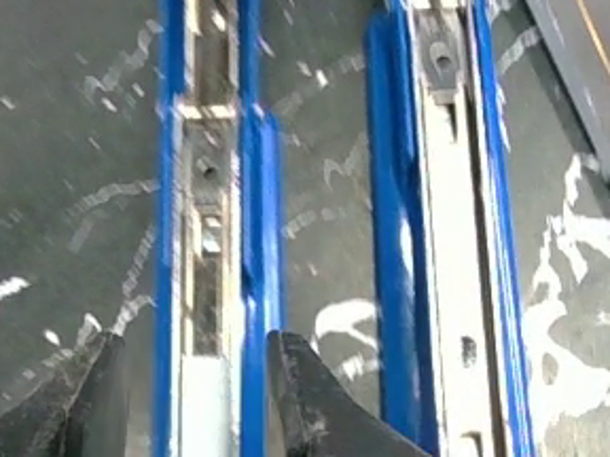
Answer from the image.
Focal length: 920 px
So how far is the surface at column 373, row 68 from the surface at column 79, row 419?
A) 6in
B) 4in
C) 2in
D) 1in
A) 6in
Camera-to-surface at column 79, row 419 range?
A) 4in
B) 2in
A) 4in
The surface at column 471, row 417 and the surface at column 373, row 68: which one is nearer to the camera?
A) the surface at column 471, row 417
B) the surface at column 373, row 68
A) the surface at column 471, row 417
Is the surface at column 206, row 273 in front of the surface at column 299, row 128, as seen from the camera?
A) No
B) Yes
B) Yes
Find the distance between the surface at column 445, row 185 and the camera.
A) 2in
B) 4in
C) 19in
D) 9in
D) 9in
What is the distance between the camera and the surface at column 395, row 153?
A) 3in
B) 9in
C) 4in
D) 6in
B) 9in
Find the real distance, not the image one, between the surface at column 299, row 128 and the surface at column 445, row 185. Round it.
2in
